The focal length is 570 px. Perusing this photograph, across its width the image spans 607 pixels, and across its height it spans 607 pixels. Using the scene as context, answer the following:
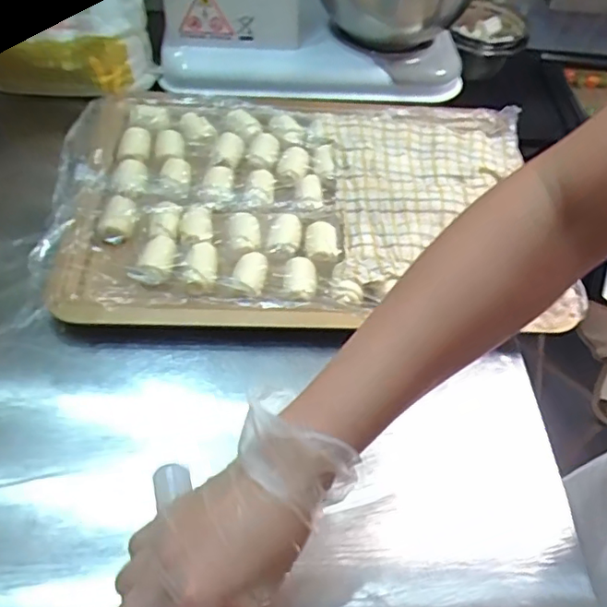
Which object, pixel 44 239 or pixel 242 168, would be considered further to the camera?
pixel 242 168

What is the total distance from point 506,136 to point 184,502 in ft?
1.873

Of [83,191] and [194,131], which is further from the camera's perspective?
[194,131]

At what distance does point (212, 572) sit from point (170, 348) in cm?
25.3

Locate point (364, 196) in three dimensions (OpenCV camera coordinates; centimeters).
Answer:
(6.4, -11.0, 59.1)

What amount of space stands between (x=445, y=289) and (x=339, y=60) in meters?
0.537

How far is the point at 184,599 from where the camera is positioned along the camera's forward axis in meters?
0.280

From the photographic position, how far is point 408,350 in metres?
0.313

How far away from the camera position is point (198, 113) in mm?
690

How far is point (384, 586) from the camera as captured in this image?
1.284 ft

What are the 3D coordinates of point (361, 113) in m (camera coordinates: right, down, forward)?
(0.071, -0.234, 0.701)

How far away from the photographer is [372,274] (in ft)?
1.718

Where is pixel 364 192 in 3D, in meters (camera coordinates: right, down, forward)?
(0.064, -0.116, 0.593)

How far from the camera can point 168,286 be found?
52.0 cm

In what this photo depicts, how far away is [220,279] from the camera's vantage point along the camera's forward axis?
1.684 feet

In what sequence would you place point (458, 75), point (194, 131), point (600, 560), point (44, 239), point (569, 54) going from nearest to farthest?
1. point (600, 560)
2. point (44, 239)
3. point (194, 131)
4. point (458, 75)
5. point (569, 54)

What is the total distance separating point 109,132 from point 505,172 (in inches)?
17.73

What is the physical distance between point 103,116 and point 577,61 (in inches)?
59.29

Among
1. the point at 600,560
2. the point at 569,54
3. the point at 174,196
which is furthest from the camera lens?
the point at 569,54

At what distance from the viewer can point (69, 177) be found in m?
0.598

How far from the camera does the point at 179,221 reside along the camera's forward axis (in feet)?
1.827

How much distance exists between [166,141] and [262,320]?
30.3 centimetres

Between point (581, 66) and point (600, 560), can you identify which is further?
point (581, 66)
